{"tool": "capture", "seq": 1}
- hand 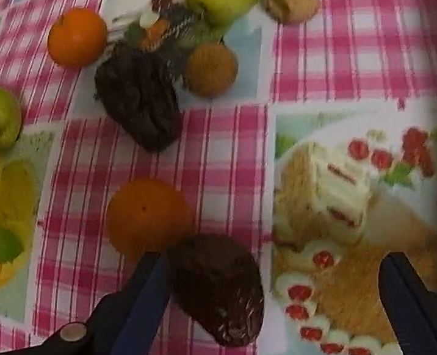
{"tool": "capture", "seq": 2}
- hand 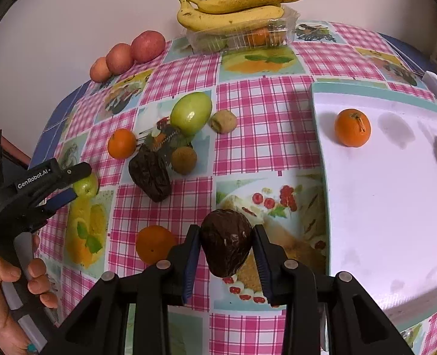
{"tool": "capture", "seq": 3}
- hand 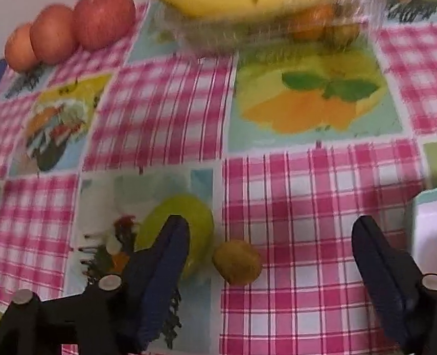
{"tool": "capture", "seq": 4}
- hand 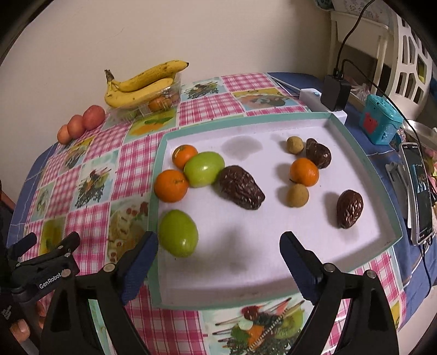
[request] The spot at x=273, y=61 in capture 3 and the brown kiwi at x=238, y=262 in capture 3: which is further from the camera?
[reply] When the spot at x=273, y=61 in capture 3 and the brown kiwi at x=238, y=262 in capture 3 are compared by camera distance, the farther is the spot at x=273, y=61 in capture 3.
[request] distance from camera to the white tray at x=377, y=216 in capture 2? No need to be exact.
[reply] The estimated depth of the white tray at x=377, y=216 in capture 2 from the camera is 11 cm.
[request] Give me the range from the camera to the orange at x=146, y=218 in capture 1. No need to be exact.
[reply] In camera coordinates, the orange at x=146, y=218 in capture 1 has a depth of 14 cm.
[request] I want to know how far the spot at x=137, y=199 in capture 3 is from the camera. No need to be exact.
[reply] The spot at x=137, y=199 in capture 3 has a depth from the camera of 21 cm.
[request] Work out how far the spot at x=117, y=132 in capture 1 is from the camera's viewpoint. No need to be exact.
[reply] Looking through the camera, the spot at x=117, y=132 in capture 1 is about 19 cm away.
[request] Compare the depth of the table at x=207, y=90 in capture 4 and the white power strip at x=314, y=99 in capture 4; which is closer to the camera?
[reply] Comparing how far the table at x=207, y=90 in capture 4 and the white power strip at x=314, y=99 in capture 4 are from the camera, the nearer is the white power strip.
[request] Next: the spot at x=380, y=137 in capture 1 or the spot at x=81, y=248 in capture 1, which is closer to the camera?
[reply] From the camera's viewpoint, the closer of the spot at x=380, y=137 in capture 1 and the spot at x=81, y=248 in capture 1 is the spot at x=380, y=137 in capture 1.
